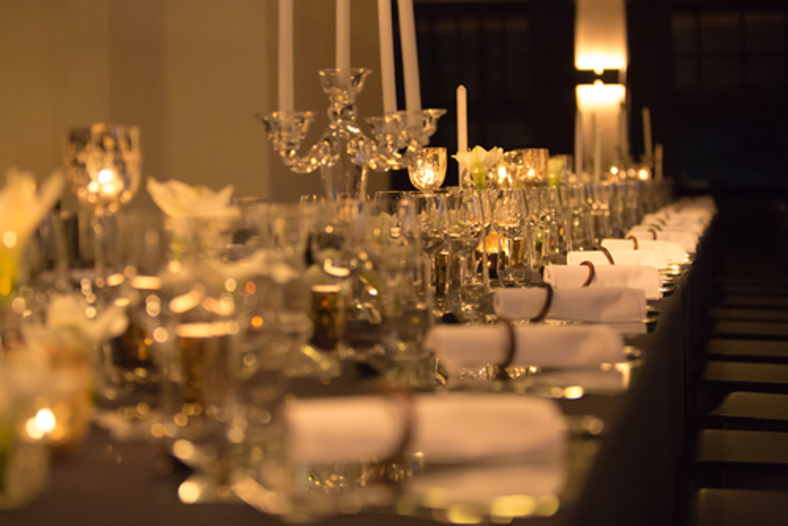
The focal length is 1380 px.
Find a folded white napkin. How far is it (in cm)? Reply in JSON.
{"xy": [430, 428], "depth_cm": 127.4}
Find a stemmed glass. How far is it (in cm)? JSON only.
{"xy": [294, 289], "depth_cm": 150.7}
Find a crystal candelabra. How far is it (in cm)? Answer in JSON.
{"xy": [348, 136], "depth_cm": 213.5}
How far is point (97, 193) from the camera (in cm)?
159.0
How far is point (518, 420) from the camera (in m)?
1.28
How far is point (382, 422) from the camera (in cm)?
126.4
